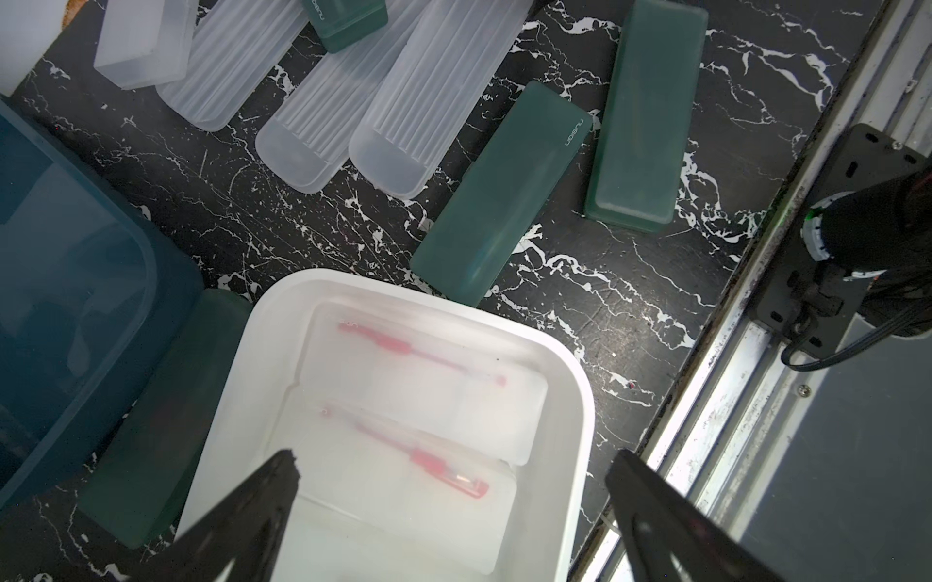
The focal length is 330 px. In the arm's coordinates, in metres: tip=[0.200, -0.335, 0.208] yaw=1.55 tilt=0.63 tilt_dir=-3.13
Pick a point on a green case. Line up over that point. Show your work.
Green case: pixel (464, 251)
Spot straight below the gripper: (461, 386)
Error right in the image ≈ 0.003 m
Error up in the image ≈ 0.105 m
Image right, in the arm's axes = (cos(yaw), sin(yaw)) = (cos(1.55), sin(1.55)) = (0.021, 1.000)
Image up, in the arm's axes = (-sin(yaw), cos(yaw)) = (-1.000, 0.021)
Move = error right * image right + error up * image up = 0.003 * (0.021, 1.000) + 0.105 * (-1.000, 0.021) = (-0.105, 0.005) m
Goal = tip + move = (0.200, -0.335) + (-0.105, 0.005) = (0.095, -0.330) m
Length of the move = sqrt((-0.105)^2 + 0.005^2) = 0.105 m
Lined up before the move (within 0.02 m)? 0.105 >= 0.02, so no
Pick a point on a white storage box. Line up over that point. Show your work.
White storage box: pixel (335, 548)
Spot straight below the gripper: (461, 386)
Error right in the image ≈ -0.101 m
Error up in the image ≈ -0.119 m
Image right, in the arm's axes = (cos(yaw), sin(yaw)) = (cos(1.55), sin(1.55)) = (0.021, 1.000)
Image up, in the arm's axes = (-sin(yaw), cos(yaw)) = (-1.000, 0.021)
Move = error right * image right + error up * image up = -0.101 * (0.021, 1.000) + (-0.119) * (-1.000, 0.021) = (0.117, -0.103) m
Goal = tip + move = (0.200, -0.335) + (0.117, -0.103) = (0.317, -0.438) m
Length of the move = sqrt(0.117^2 + (-0.103)^2) = 0.156 m
Lined up before the move (within 0.02 m)? 0.156 >= 0.02, so no
